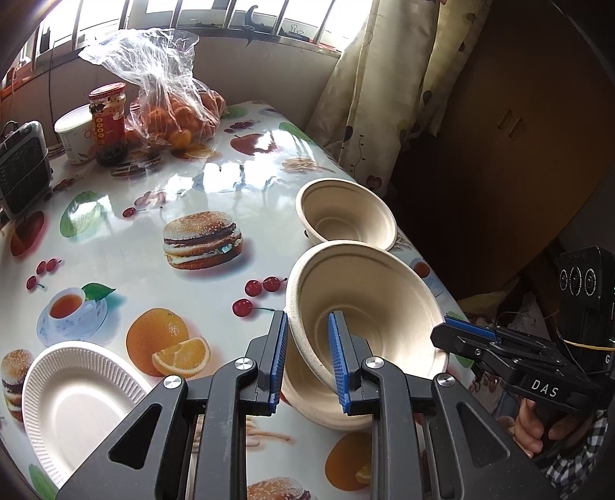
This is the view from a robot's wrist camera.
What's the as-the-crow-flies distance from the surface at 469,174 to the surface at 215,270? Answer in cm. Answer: roughly 93.2 centimetres
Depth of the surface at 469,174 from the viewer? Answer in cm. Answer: roughly 71.1 centimetres
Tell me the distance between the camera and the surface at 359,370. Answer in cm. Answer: roughly 7.7 centimetres
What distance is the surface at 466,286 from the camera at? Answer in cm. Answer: roughly 82.7 centimetres
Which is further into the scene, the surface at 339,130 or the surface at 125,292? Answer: the surface at 339,130
